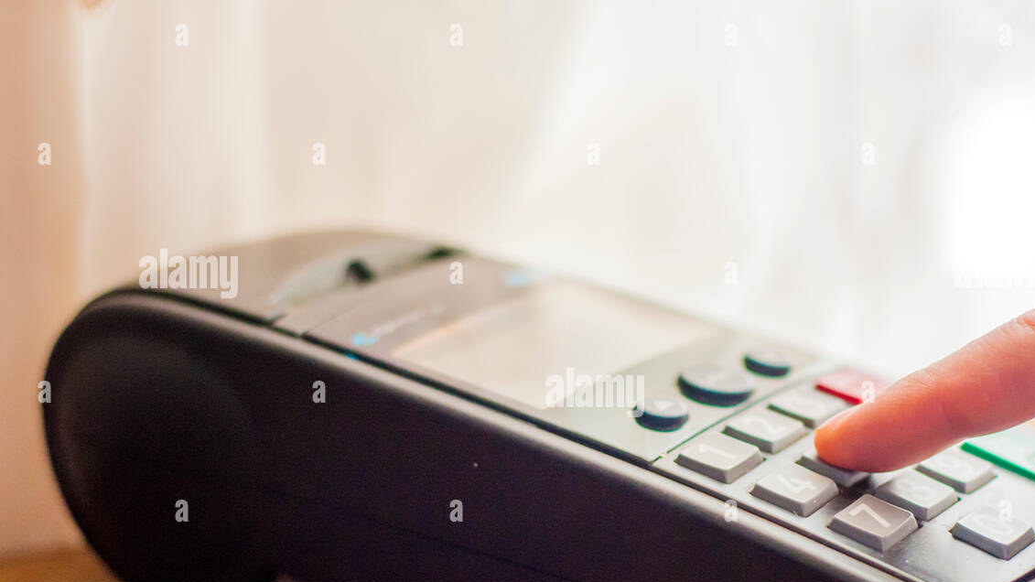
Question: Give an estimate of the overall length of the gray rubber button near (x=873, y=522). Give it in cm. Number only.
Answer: 1.4

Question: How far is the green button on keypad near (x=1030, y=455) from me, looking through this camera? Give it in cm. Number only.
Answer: 31.7

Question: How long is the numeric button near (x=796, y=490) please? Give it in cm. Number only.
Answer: 1.4

